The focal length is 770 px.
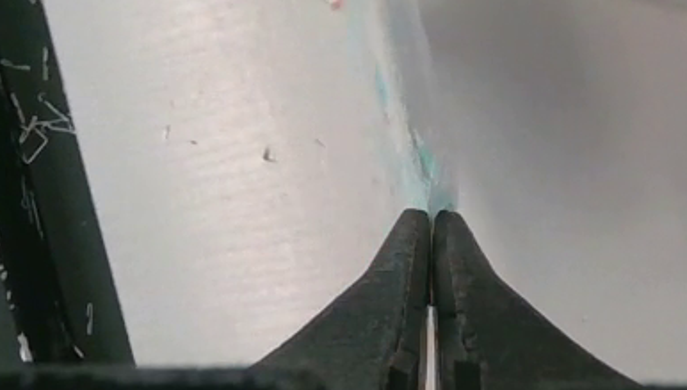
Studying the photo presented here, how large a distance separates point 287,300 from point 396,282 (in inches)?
7.02

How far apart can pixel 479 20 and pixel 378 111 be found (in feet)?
0.15

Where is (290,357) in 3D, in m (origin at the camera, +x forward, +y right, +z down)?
(0.084, -0.005, 0.017)

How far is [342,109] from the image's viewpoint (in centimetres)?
26.3

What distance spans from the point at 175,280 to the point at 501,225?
0.394 ft

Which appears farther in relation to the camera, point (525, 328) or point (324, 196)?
point (324, 196)

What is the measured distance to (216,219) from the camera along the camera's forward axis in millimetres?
282

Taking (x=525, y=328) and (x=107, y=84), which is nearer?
(x=525, y=328)

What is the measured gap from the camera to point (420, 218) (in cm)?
13.8

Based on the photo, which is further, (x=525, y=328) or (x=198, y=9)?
(x=198, y=9)

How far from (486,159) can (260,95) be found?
0.08m

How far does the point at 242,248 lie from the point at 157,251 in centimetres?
3.2

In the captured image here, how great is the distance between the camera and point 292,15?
26.2cm

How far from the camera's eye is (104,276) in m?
0.30

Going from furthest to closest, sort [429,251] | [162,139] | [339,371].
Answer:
[162,139] > [429,251] > [339,371]

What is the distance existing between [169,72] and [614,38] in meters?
0.15

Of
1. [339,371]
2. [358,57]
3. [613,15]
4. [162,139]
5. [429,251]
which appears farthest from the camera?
[162,139]

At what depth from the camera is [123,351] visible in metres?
0.30

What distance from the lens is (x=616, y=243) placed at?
0.25 meters

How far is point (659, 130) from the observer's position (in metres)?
0.24

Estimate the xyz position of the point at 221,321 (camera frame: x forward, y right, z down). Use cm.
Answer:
(28.8, -4.3, 4.5)

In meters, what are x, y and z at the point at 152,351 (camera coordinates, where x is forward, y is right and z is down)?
(0.297, -0.069, 0.057)

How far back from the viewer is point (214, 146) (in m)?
0.28
